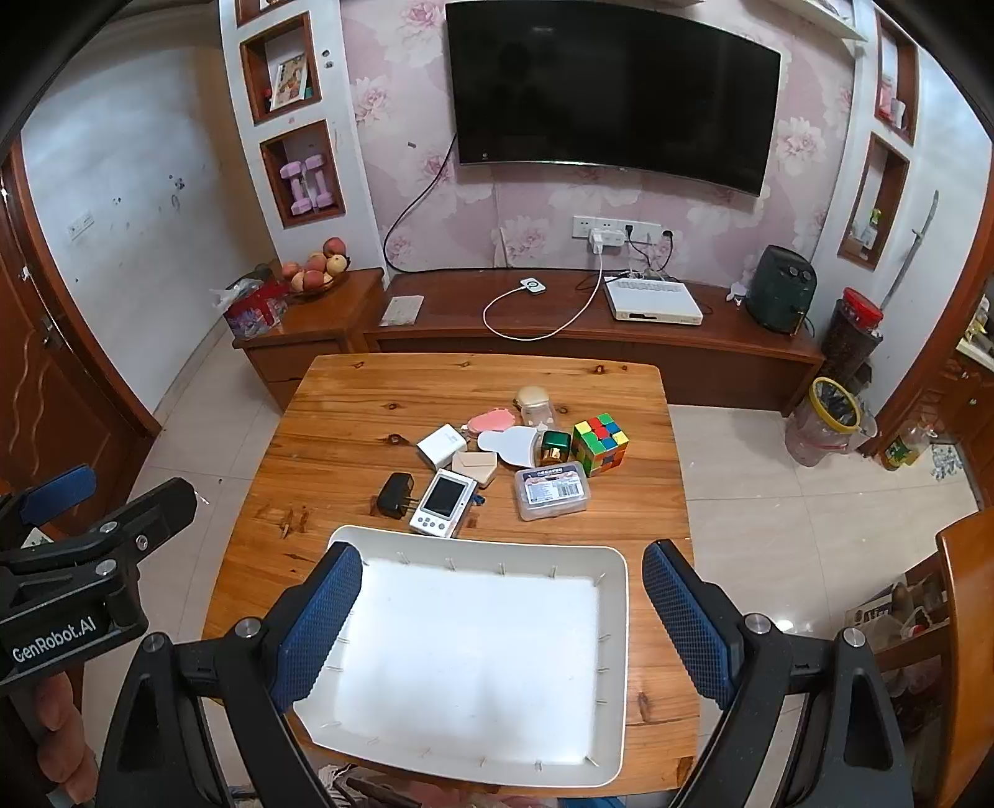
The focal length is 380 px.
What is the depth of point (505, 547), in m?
0.367
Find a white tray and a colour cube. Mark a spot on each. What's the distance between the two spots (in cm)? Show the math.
White tray: at (478, 661), depth ≈ 36.0 cm
Colour cube: at (598, 439), depth ≈ 46.9 cm
Difference across the image ≈ 27.8 cm
Depth difference = 46.9 - 36.0 = 10.9 cm
Total distance = √(difference across the image² + depth difference²) = √(27.8² + 10.9²) = 29.9 cm
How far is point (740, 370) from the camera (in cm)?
118.4
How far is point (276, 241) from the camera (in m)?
1.133
